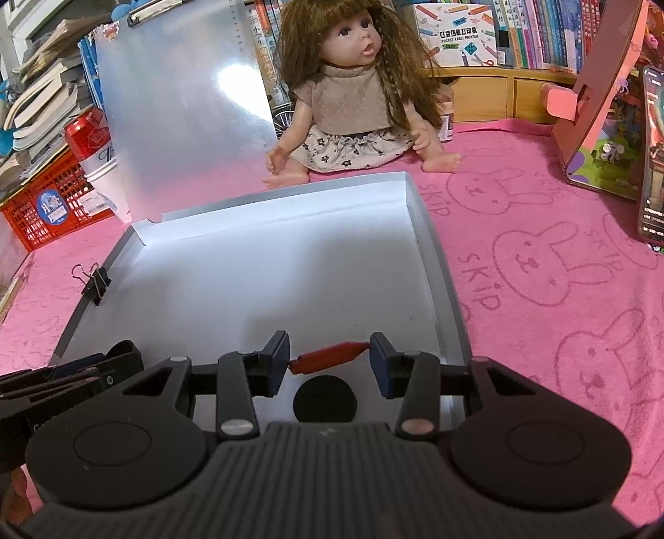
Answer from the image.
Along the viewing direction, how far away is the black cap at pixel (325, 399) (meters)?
The black cap at pixel (325, 399) sits about 0.153 m away.
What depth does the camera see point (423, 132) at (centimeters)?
29.2 cm or so.
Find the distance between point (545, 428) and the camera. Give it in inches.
It's about 1.8 in away.
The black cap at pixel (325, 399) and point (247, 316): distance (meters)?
Best guess: 0.087 m.
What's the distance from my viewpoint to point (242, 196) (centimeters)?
Looks like 28.4 cm.
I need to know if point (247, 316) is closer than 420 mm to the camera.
yep
